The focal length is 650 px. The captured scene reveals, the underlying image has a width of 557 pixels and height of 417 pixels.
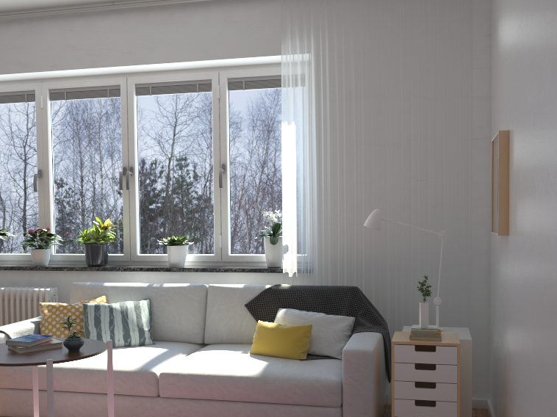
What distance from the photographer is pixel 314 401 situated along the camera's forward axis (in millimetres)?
3434

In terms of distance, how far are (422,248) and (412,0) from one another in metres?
1.65

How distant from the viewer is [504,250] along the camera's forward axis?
3.44 meters

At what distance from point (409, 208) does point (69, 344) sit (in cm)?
238

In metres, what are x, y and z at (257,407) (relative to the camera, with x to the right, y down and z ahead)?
(-0.11, 1.09, 3.51)

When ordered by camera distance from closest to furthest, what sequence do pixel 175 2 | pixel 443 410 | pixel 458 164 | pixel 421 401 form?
1. pixel 443 410
2. pixel 421 401
3. pixel 458 164
4. pixel 175 2

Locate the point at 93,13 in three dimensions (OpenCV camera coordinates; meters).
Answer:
(-1.39, -1.47, 5.03)

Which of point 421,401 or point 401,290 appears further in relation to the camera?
point 401,290

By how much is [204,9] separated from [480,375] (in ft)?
10.6

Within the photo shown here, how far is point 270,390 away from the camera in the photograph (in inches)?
137

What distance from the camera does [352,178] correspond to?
4467 mm

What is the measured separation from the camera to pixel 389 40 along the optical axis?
4430 millimetres

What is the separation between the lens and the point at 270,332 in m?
3.88

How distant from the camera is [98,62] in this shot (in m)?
5.02

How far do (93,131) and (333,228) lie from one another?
2173 millimetres

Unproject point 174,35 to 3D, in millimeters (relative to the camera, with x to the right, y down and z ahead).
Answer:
(-762, -1265, 4871)

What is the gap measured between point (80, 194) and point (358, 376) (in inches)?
117

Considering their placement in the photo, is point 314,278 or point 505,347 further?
point 314,278

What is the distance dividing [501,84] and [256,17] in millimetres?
1882

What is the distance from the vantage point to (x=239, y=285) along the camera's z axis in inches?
174

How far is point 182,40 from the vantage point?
4.86 meters

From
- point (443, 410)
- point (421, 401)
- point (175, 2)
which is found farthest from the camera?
point (175, 2)

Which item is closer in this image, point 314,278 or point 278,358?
point 278,358
